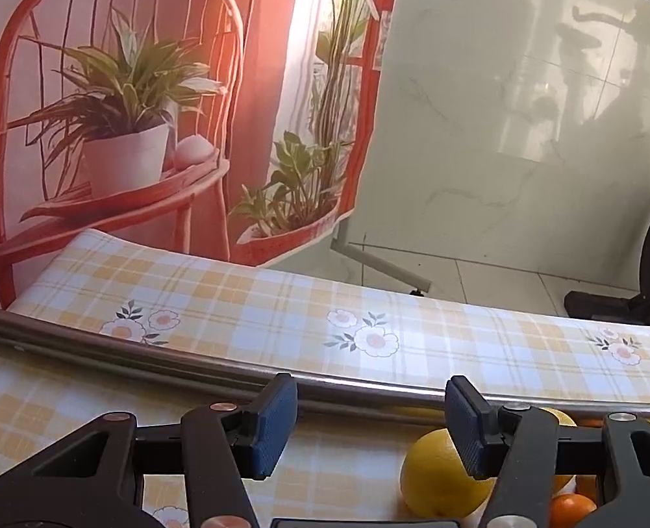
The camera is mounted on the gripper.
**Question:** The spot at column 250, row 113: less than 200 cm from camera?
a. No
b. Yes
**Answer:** b

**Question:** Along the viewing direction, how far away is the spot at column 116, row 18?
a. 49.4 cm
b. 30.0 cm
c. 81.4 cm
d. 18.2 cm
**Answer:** a

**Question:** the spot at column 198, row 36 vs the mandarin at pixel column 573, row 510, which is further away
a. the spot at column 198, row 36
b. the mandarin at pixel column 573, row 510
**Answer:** a

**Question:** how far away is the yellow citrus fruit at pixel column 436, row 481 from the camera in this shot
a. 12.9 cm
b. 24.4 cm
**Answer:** b

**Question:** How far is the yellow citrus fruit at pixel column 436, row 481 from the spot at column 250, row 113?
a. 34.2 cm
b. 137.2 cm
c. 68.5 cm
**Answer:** c

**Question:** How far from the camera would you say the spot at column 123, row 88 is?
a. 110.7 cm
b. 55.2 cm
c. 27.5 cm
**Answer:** b

